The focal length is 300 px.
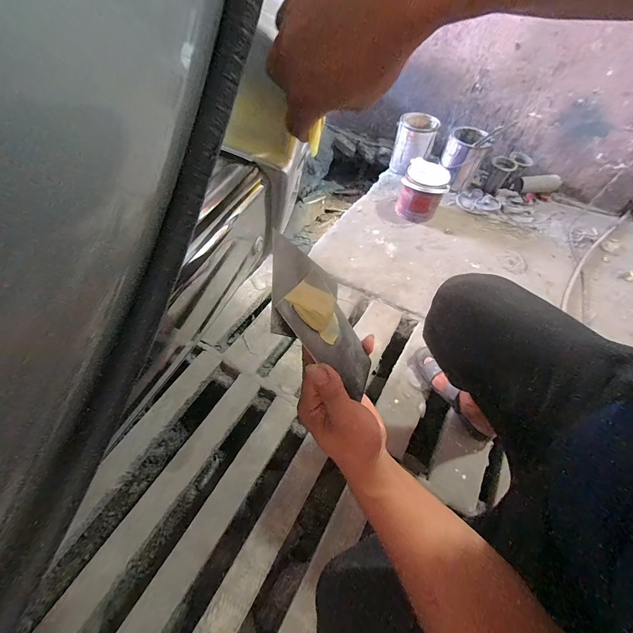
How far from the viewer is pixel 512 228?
1.205 meters

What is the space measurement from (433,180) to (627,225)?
0.913 metres

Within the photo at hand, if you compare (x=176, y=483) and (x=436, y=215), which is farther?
(x=436, y=215)

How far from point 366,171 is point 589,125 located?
0.927m

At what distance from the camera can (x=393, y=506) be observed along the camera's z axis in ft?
0.855

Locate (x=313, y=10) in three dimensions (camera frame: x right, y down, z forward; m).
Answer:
(-0.002, -0.191, 0.187)

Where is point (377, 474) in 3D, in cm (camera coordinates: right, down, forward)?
(5.4, 14.0, 26.4)

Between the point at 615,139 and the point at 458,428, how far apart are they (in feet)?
4.238

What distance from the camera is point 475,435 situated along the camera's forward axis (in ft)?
2.374

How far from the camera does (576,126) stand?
1163mm

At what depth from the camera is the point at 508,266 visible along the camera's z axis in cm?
109.1

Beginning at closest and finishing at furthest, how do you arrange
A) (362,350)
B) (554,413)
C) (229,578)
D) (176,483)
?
1. (362,350)
2. (554,413)
3. (229,578)
4. (176,483)

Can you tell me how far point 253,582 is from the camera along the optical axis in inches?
22.41

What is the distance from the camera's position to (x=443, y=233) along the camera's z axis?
115.6cm

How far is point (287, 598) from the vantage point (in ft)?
2.293

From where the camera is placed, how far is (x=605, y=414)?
1.167ft

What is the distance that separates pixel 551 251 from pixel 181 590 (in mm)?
1516

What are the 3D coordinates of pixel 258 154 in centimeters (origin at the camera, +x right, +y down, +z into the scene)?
(-6.1, -17.0, 31.3)

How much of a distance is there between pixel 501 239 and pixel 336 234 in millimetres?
644

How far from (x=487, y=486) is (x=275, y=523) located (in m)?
0.498

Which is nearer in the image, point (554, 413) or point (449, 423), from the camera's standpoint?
point (554, 413)

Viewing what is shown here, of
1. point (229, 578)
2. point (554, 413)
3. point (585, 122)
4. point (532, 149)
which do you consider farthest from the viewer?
point (532, 149)

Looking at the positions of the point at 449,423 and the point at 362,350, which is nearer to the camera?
the point at 362,350
